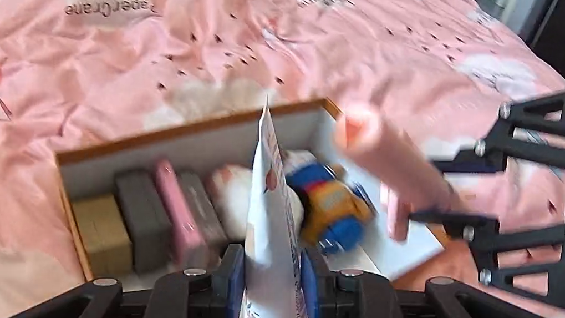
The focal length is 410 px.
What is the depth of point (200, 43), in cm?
65.3
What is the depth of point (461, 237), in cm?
22.4
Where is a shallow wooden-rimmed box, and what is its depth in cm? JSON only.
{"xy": [185, 132], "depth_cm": 38.1}
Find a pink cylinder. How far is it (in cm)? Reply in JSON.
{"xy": [385, 163], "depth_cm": 20.0}
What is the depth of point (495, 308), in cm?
7.9
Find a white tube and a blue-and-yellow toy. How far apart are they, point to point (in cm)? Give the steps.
White tube: pixel (274, 230), depth ≈ 12.8 cm
Blue-and-yellow toy: pixel (332, 210), depth ≈ 42.3 cm
Offset in the image plane ≈ 6.8 cm
Depth offset = 42.3 - 12.8 = 29.5 cm
Total distance = sqrt(offset in the image plane^2 + depth offset^2) = sqrt(6.8^2 + 29.5^2) = 30.3 cm
